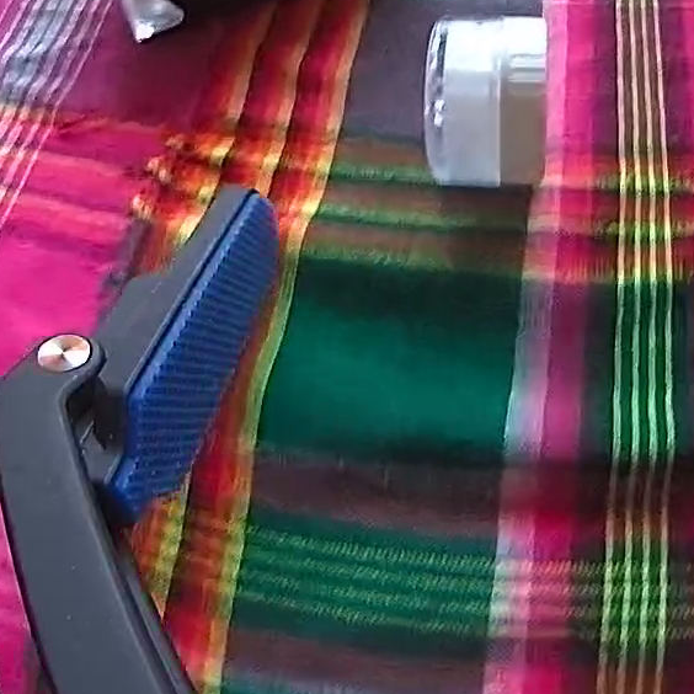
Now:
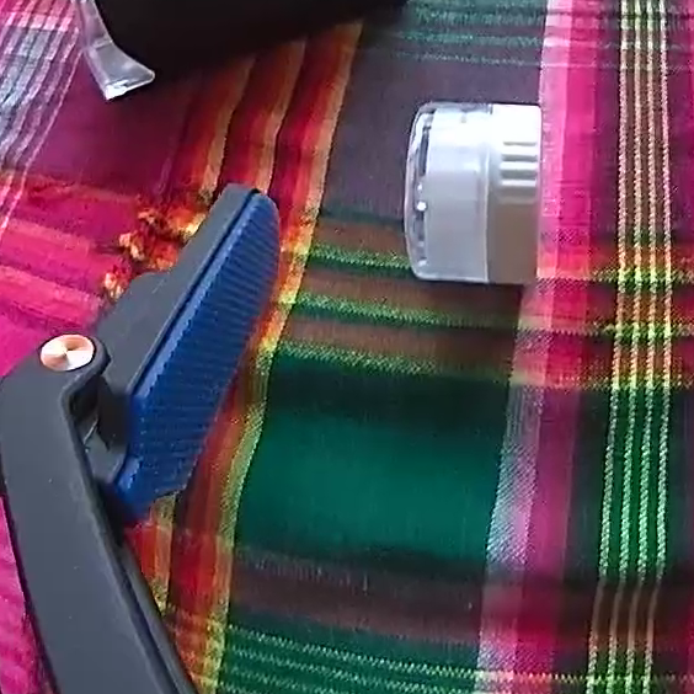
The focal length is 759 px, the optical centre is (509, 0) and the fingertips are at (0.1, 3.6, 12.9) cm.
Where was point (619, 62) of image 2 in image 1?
[615, 0]
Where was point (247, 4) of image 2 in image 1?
out of view
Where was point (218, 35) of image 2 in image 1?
out of view
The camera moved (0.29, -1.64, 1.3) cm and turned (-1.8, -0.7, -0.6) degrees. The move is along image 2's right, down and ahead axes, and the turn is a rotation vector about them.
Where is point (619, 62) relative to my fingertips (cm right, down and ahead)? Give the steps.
In image 1: (615, 0)
Lens distortion: small
Without the rotation = (615, 0) rotated by (1.8, 0.7, 0.6) degrees = (625, -23)
Shift in y = -23 - 62 = -85 px
Pixels from centre = -23 - 0 = -23 px
Depth = (focal length × move down - pixels from centre × move ahead) / shift = (759 × (-1.64) - (-23) × 1.3) / (-85) = (-1244.76 - (-29.9)) / (-85) = -1214.86 / (-85) = 14.3 cm
Right of the camera = (x - centre x) × depth / focal length = (619 - 509) × 14.3 / 759 = 2.1 cm
Down from the camera = (y - centre y) × depth / focal length = (62 - 0) × 14.3 / 759 = 1.2 cm
Offset = (right, down, depth) - fingertips = (2.1, 1.2, 14.3) - (0.1, 3.6, 12.9) = (2.0, -2.4, 1.4) cm
Would closing now pinch that exact spot? no
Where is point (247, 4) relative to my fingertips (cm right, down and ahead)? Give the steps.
In image 1: out of view, so can't triangulate
Depth ≈ 13.6 cm
Right of the camera ≈ -4.9 cm
Down from the camera ≈ 0.1 cm
Offset = (right, down, depth) - fingertips = (-4.9, 0.1, 13.6) - (0.1, 3.6, 12.9) = (-5.0, -3.5, 0.7) cm
Would closing now pinch that exact spot? no
